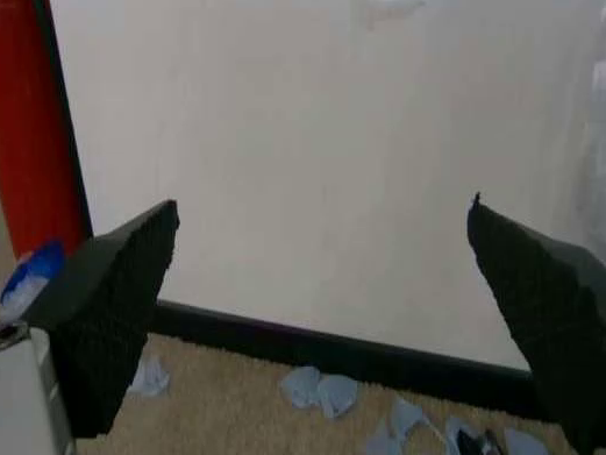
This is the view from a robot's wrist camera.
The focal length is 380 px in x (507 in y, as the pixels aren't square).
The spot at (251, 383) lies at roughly 21.0 inches from the camera.
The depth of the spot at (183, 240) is 21.6 inches.
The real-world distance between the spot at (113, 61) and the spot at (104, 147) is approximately 3.8 inches.
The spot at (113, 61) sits 19.1 inches from the camera.
